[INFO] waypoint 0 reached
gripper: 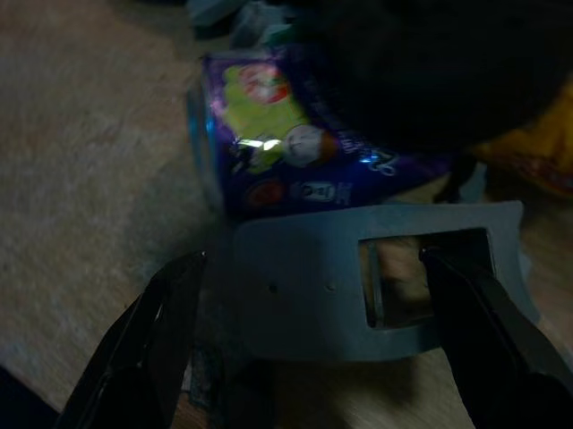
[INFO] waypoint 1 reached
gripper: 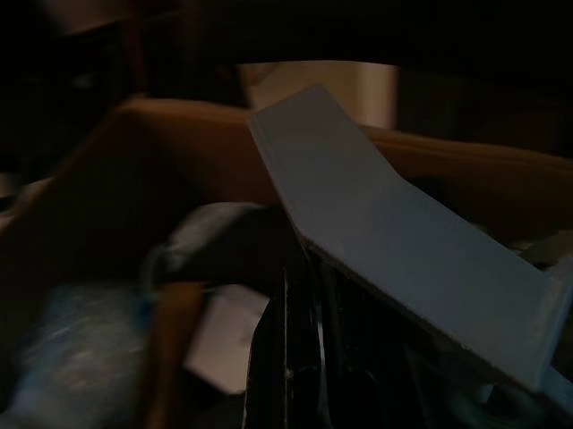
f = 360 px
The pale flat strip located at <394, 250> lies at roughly 2.9 inches from the camera.
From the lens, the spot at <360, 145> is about 3.8 inches away.
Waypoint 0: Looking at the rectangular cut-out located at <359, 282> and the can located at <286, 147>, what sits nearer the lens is the rectangular cut-out.
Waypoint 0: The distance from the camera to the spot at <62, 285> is 5.9 inches.
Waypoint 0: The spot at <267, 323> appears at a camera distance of 4.2 inches.
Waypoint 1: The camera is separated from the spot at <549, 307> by 2.6 inches.
